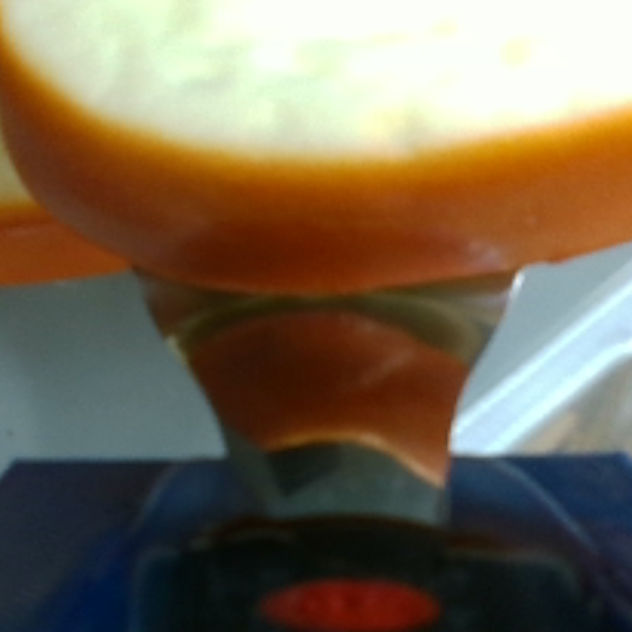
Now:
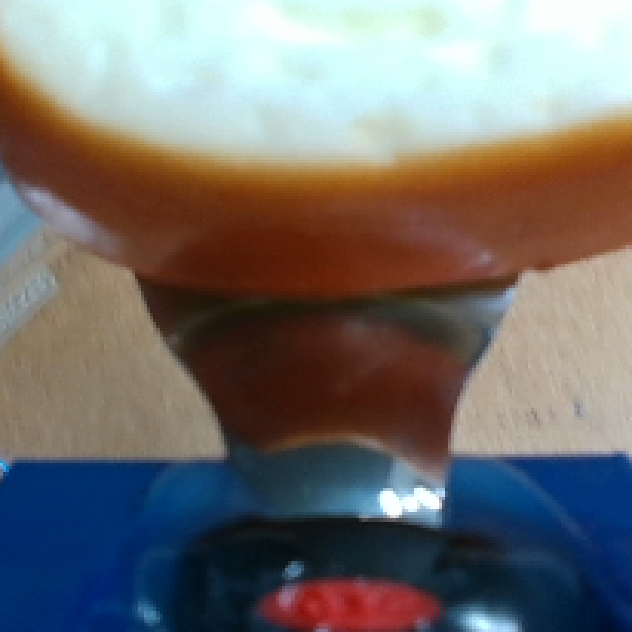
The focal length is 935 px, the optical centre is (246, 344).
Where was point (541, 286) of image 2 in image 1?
out of view
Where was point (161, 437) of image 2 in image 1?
out of view
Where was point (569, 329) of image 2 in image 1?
out of view
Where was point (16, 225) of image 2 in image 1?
out of view
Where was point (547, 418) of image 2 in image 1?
out of view
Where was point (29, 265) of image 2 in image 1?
out of view
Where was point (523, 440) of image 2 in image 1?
out of view
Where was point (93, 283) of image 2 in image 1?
out of view
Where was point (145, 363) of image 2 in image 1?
out of view
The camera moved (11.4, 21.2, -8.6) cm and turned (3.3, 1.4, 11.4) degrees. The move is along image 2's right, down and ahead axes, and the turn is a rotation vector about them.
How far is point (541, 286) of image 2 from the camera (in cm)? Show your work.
Same point in image 1: out of view, so can't triangulate
Estimated depth ≈ 44.0 cm
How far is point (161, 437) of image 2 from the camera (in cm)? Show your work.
Same point in image 1: out of view, so can't triangulate
Estimated depth ≈ 41.1 cm
